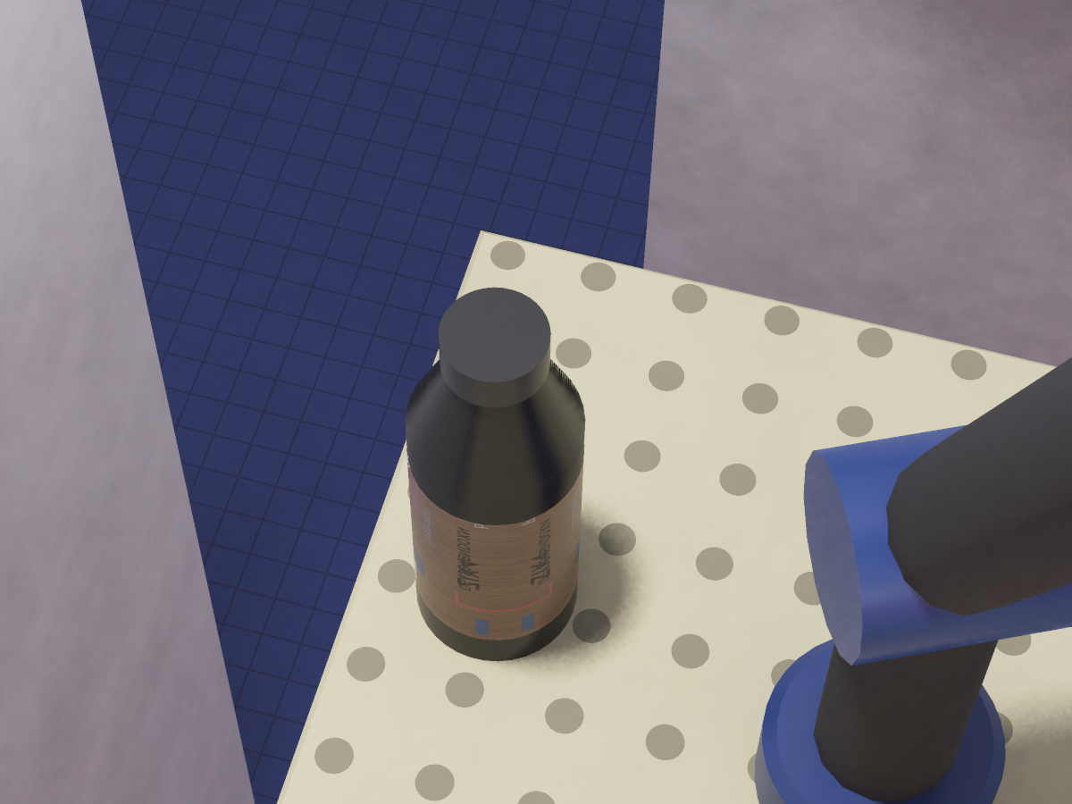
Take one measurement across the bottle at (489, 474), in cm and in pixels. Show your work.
True size ≈ 4.9 cm
Edge pixels: (408, 474), (582, 474)
Size in the image = 582 - 408 = 174 px
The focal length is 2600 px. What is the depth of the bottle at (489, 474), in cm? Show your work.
Distance from the camera = focal length × true size / size in the image = 2600 × 4.9 / 174 = 73.2 cm
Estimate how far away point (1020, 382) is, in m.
0.860
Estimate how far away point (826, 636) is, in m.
0.811
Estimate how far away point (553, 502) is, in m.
0.731
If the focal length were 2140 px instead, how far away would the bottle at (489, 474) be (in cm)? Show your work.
Distance from the camera = focal length × true size / size in the image = 2140 × 4.9 / 174 = 60.3 cm
